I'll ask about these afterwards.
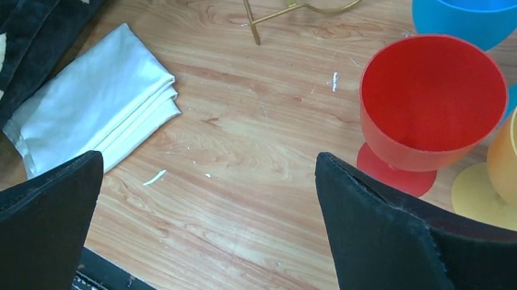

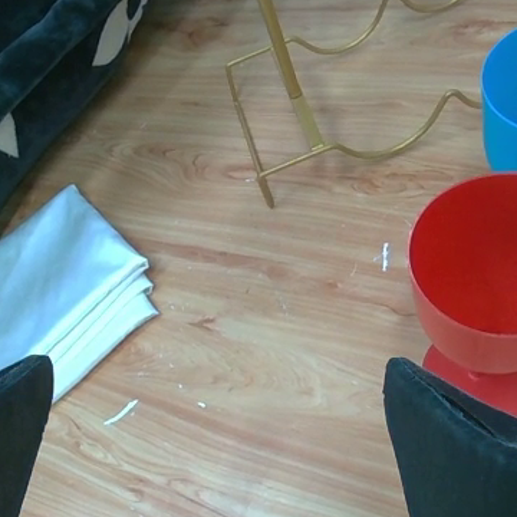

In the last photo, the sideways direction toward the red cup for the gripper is right.
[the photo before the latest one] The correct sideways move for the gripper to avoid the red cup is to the left.
